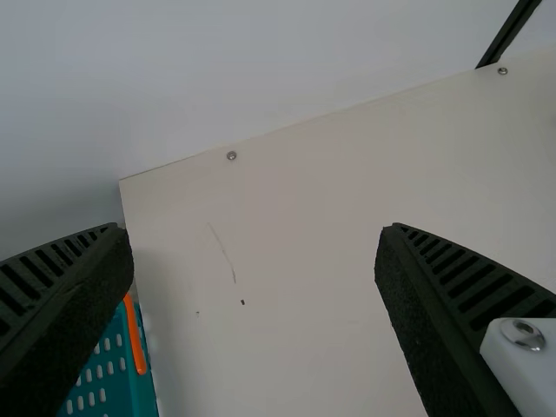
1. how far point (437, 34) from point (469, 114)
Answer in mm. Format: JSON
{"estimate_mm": 135}
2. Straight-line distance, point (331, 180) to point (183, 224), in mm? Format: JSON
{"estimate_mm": 214}
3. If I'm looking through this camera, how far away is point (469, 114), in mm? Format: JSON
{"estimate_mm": 498}
